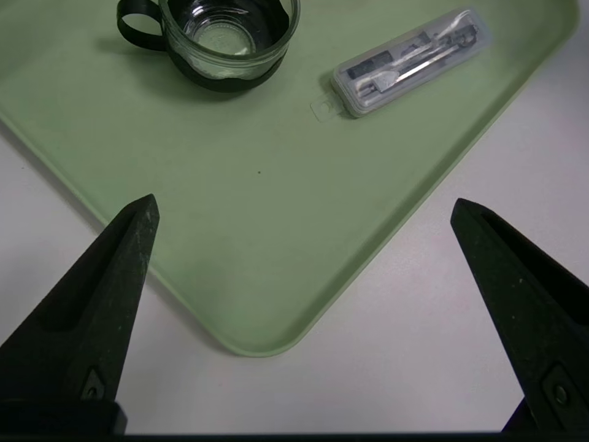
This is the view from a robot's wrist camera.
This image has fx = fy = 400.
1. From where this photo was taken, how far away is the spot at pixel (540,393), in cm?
It's about 8.6 centimetres away.
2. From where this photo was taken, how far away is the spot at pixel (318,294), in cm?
It's about 24.4 centimetres away.
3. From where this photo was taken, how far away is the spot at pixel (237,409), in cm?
It's about 22.2 centimetres away.
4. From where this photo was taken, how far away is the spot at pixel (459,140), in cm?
It's about 28.9 centimetres away.
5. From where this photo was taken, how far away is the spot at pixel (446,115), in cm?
It's about 29.0 centimetres away.
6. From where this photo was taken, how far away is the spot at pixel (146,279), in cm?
It's about 22.3 centimetres away.
